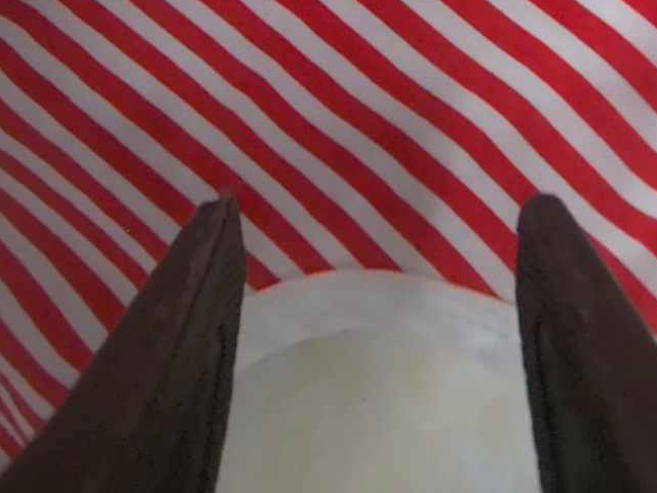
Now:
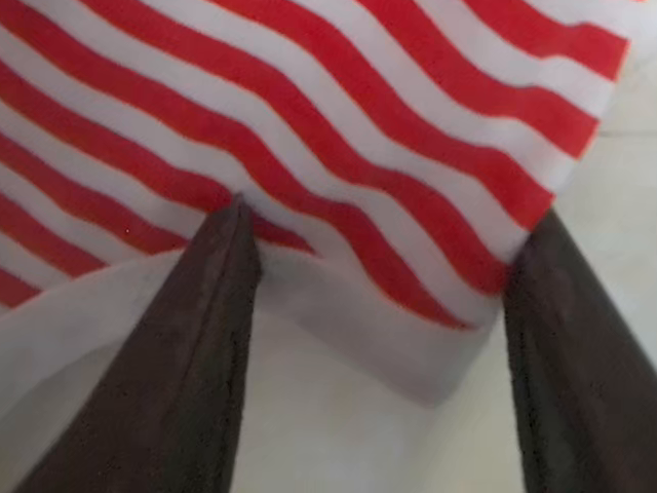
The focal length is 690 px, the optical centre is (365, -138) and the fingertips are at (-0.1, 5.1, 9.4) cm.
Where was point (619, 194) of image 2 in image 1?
out of view
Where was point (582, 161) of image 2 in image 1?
out of view
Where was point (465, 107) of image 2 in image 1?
[641, 182]
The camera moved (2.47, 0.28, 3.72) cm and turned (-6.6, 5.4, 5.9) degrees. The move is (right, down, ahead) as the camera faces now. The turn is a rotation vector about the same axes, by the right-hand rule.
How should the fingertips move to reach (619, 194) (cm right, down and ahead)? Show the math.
In image 1: out of view, so can't triangulate
Estimated depth ≈ 9.3 cm
Right of the camera ≈ 3.4 cm
Down from the camera ≈ 4.2 cm
From the fingertips = (right, down, depth) − fingertips = (3.4, 4.2, 9.3) − (-0.1, 5.1, 9.4) = (3.5, -0.9, -0.1) cm
Is that point where the fingertips would close? maybe
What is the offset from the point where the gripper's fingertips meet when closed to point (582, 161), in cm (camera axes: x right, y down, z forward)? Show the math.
In image 1: out of view, so can't triangulate
Estimated depth ≈ 9.2 cm
Right of the camera ≈ 2.9 cm
Down from the camera ≈ 3.7 cm
From the fingertips = (right, down, depth) − fingertips = (2.9, 3.7, 9.2) − (-0.1, 5.1, 9.4) = (3.0, -1.4, -0.2) cm
Is that point where the fingertips would close? maybe
